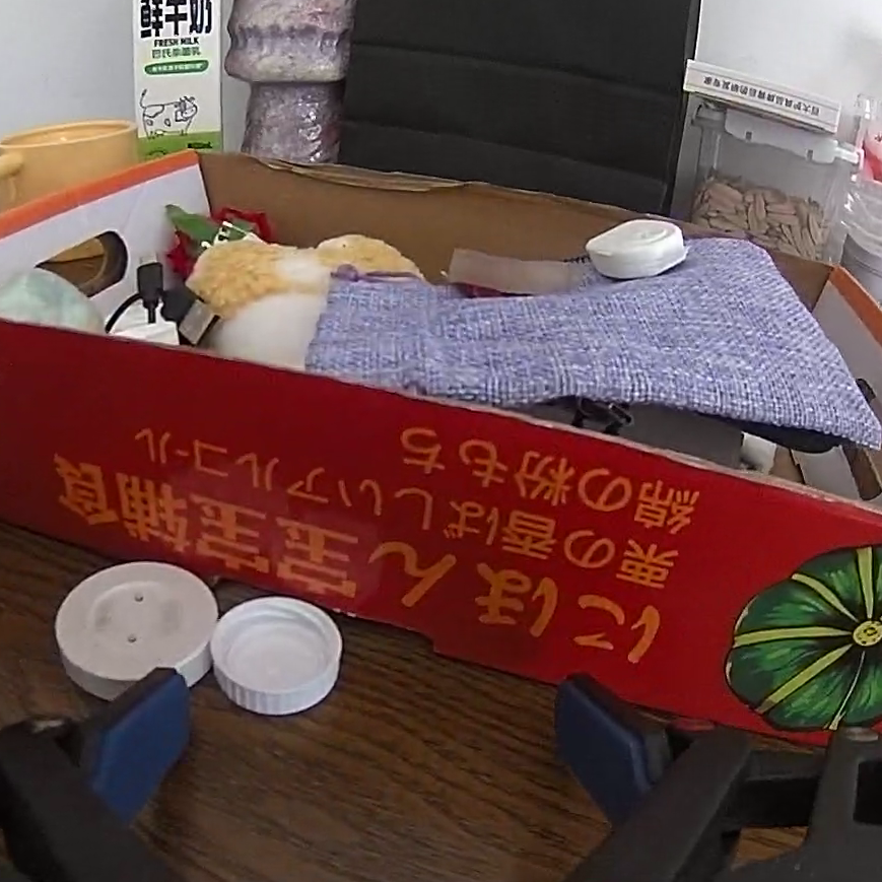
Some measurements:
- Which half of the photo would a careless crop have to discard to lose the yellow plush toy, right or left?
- Left.
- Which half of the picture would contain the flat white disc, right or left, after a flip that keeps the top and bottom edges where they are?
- Right.
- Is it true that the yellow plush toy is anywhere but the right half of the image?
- Yes.
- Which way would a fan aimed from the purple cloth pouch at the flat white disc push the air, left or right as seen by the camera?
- Left.
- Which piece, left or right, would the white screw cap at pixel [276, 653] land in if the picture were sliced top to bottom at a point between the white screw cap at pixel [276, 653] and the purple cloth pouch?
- Left.
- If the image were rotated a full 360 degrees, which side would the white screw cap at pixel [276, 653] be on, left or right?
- Left.
